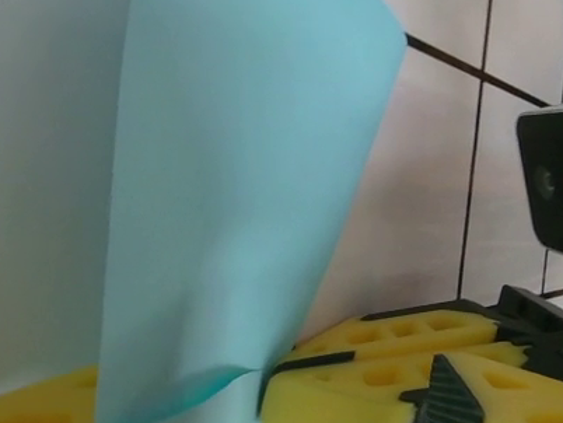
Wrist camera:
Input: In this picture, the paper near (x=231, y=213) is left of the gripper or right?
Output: Left.
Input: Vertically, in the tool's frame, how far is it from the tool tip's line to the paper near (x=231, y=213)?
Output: Up by 1.0 centimetres.
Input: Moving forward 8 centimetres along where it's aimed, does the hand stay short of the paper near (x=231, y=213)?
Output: No.
